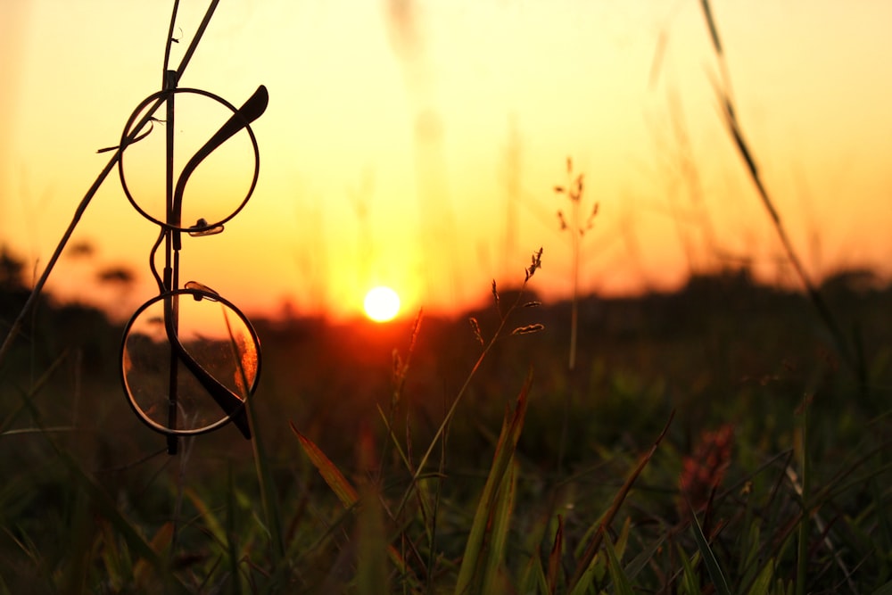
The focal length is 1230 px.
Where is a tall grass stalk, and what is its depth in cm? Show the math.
Pixel: (472, 374)
Endpoints: (394, 513), (541, 251)
Size in the image = √((541 − 394)² + (513 − 251)²) = 300 px
Real size ≈ 10.4 cm
Depth = focal length × real size ÷ size in the image = 1230 × 10.4 ÷ 300 = 42.6 cm
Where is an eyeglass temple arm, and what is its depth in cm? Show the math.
Pixel: (220, 138)
Endpoints: (172, 222), (265, 86)
Size in the image = √((265 − 172)² + (222 − 86)²) = 165 px
Real size ≈ 5.6 cm
Depth = focal length × real size ÷ size in the image = 1230 × 5.6 ÷ 165 = 41.7 cm
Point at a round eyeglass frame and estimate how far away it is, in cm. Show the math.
Pixel: (197, 298)
Endpoints: (169, 435), (206, 291)
Size in the image = √((206 − 169)² + (435 − 291)²) = 149 px
Real size ≈ 5.1 cm
Depth = focal length × real size ÷ size in the image = 1230 × 5.1 ÷ 149 = 42.1 cm
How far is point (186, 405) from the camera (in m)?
0.446
